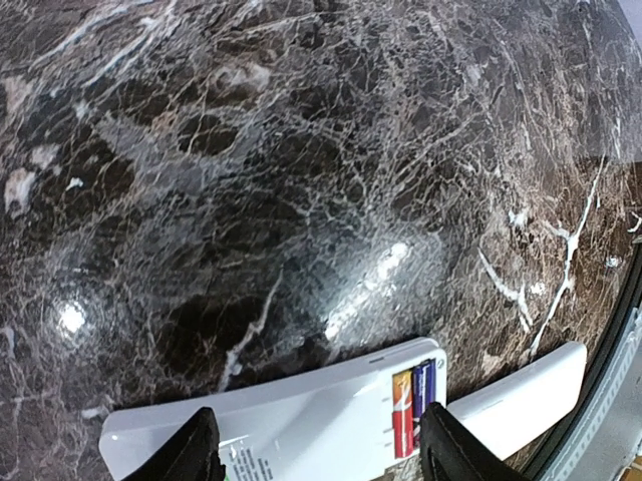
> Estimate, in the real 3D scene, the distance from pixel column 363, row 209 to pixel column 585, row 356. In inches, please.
Estimated: 7.6in.
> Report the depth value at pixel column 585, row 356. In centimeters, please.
Somewhere near 17.3cm.
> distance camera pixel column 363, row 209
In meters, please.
That's 0.129m.
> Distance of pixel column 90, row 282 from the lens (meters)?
I'd estimate 0.097m.
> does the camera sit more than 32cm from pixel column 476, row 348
Nope.
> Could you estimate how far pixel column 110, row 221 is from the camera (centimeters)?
About 9.8cm from the camera.
